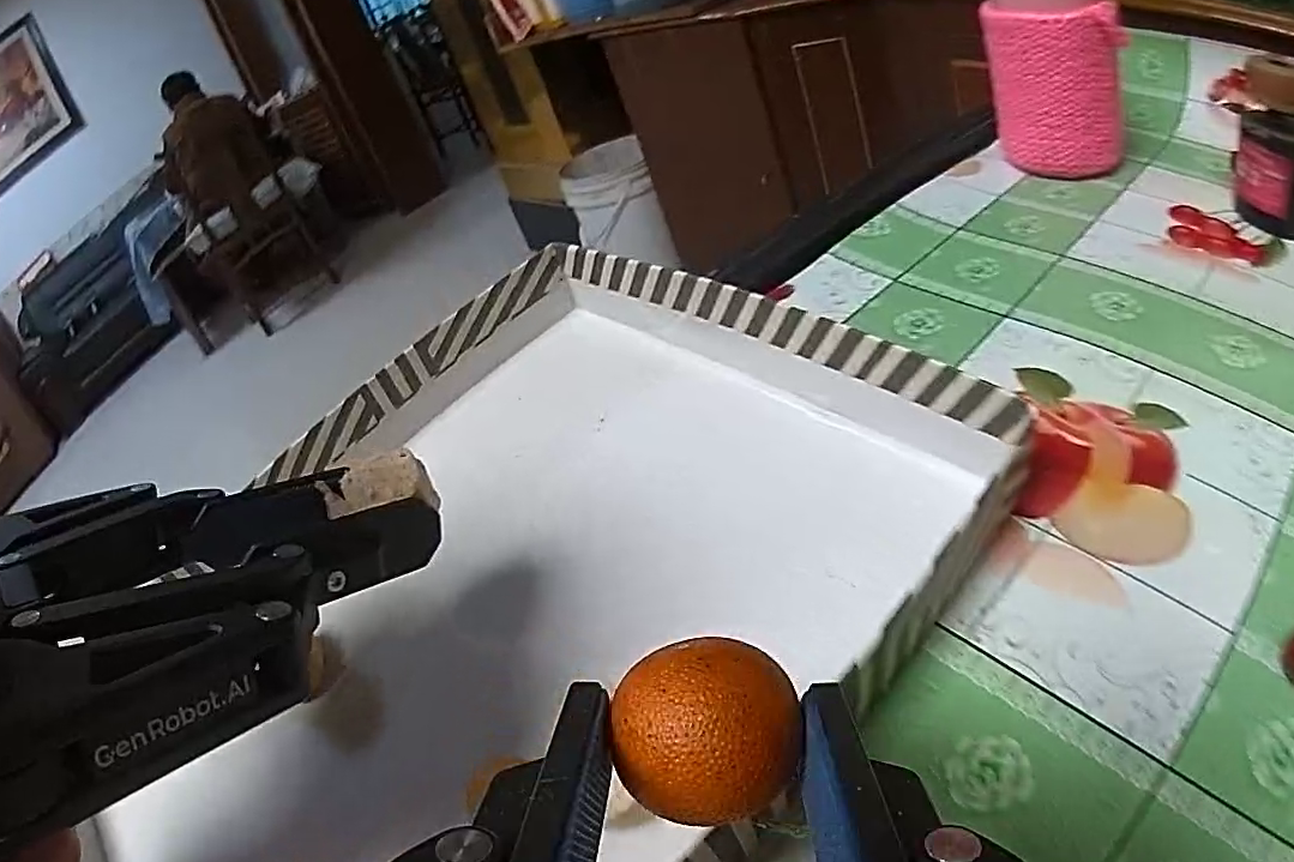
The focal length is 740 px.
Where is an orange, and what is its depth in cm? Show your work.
Position in the image: (700, 715)
Edges: (692, 639), (719, 823)
Size in the image = sqrt((719 - 692)^2 + (823 - 639)^2) = 186 px
Actual size ≈ 2.9 cm
Distance from the camera = focal length * actual size / size in the image = 740 * 2.9 / 186 = 11.5 cm
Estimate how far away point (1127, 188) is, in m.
0.329
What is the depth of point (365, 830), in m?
0.191
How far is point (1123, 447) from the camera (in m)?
0.218
